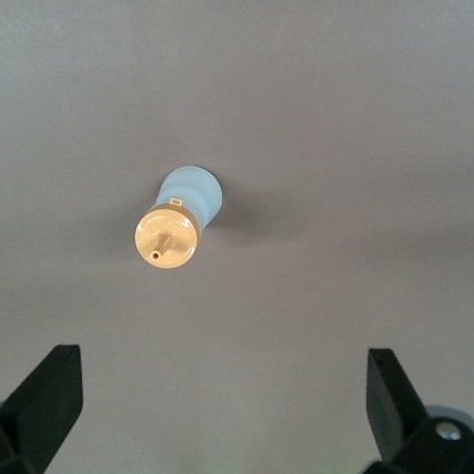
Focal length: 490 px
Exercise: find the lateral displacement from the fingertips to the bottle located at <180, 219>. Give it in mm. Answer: left: 52 millimeters
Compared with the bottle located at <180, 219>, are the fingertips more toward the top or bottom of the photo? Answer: bottom
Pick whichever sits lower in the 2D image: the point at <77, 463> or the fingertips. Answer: the point at <77, 463>
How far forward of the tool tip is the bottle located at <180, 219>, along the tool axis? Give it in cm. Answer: 24.1 centimeters
